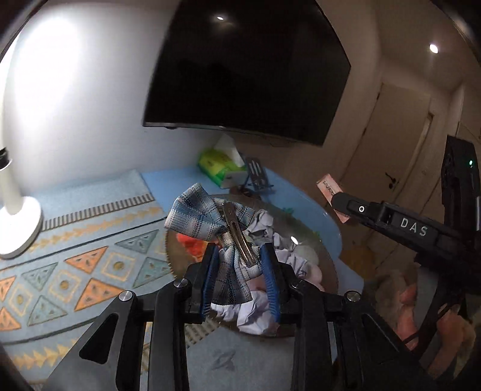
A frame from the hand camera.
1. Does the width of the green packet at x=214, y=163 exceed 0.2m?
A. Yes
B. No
B. No
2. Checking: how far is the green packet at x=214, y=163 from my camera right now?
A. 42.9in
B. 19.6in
B. 19.6in
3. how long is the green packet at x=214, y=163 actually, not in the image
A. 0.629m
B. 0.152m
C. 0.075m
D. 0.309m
B. 0.152m
